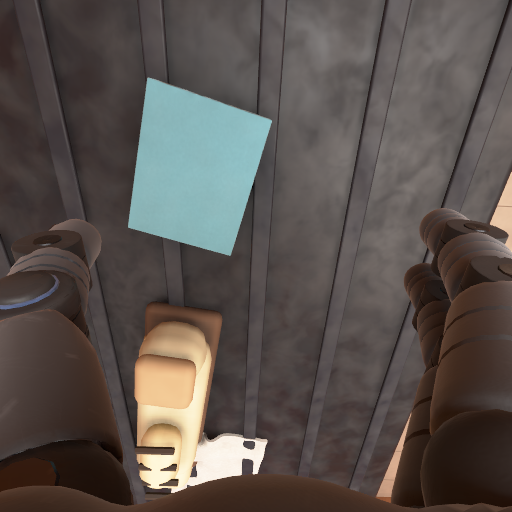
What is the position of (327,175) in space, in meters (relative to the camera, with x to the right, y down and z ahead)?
(0.076, -0.086, 0.318)

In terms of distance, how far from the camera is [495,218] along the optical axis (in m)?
1.126

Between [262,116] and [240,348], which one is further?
[240,348]

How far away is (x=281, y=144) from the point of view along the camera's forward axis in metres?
0.304

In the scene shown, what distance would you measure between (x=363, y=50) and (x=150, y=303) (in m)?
0.356

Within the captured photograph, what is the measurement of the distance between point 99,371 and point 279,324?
0.346 metres

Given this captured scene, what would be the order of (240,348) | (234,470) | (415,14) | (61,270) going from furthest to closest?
(234,470) → (240,348) → (415,14) → (61,270)

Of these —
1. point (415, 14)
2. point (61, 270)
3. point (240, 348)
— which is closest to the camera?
point (61, 270)

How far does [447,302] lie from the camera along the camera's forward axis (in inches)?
4.87

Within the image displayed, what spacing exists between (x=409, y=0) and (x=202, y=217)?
0.257 metres

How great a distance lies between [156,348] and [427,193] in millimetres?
341

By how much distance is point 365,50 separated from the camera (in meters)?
0.269

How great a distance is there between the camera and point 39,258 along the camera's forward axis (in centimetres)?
10.6

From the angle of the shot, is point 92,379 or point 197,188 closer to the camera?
point 92,379

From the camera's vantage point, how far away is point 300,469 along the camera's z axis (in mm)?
548

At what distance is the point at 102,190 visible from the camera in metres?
0.325

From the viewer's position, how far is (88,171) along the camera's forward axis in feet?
1.038

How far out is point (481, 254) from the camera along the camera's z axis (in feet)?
0.316

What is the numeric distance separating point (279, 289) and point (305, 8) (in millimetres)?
285

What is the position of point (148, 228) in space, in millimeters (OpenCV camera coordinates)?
(-111, -28, 308)

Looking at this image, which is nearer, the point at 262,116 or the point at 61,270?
the point at 61,270

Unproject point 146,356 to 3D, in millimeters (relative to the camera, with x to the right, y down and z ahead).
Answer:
(-114, 104, 310)

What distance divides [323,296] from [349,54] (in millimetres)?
262
